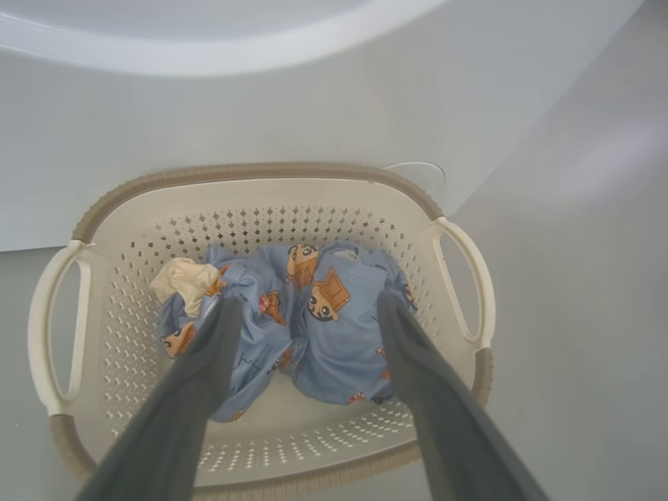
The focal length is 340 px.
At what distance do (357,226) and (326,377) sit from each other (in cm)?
15.2

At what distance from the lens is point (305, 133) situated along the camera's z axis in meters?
0.273

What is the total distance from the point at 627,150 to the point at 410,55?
646 millimetres

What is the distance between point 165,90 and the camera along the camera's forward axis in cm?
21.4

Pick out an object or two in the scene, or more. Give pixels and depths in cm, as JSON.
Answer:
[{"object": "blue clothes", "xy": [320, 314], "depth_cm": 31.4}]

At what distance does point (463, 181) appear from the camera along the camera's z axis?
38.7 cm

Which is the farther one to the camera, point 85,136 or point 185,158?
point 185,158

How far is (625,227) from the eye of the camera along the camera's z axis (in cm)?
54.8

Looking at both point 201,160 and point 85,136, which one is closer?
point 85,136

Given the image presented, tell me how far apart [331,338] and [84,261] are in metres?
0.206

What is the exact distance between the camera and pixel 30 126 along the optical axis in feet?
0.699

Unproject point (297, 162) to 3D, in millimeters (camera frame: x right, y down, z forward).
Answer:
(-32, -76, 300)

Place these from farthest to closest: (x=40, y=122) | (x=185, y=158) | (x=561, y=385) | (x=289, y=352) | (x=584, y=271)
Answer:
(x=584, y=271)
(x=561, y=385)
(x=289, y=352)
(x=185, y=158)
(x=40, y=122)

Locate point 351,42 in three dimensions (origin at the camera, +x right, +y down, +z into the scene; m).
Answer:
(0.011, -0.128, 0.214)

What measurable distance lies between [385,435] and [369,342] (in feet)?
0.252

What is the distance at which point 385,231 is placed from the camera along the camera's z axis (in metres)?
0.346

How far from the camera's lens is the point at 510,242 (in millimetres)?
491

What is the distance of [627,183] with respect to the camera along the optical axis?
1.966 ft
